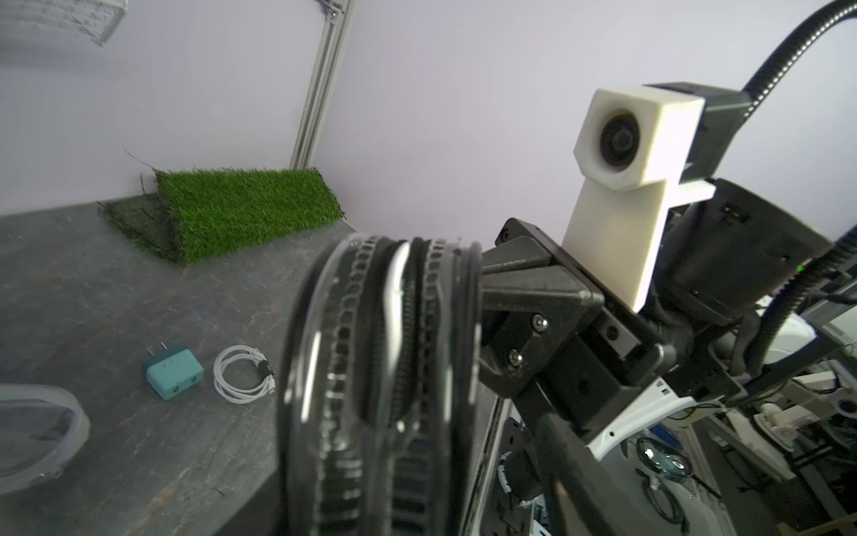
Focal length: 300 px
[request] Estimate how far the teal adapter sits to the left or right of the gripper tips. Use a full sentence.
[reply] The left/right displacement of the teal adapter relative to the tool tip is 29.6 cm left.
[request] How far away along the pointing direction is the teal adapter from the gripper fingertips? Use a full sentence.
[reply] The forward distance from the fingertips along the gripper's pointing direction to the teal adapter is 19.2 cm.
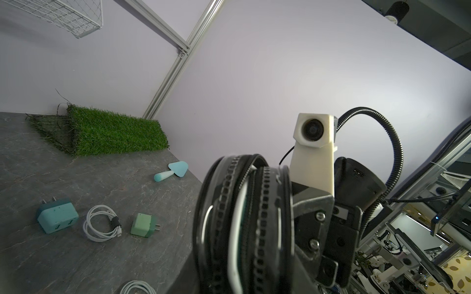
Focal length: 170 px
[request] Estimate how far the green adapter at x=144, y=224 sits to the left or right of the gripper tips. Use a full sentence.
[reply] The left/right displacement of the green adapter at x=144, y=224 relative to the tool tip is 21.8 cm left.
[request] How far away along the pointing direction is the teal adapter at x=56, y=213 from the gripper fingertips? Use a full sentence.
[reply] The forward distance from the fingertips along the gripper's pointing direction to the teal adapter at x=56, y=213 is 14.9 cm.
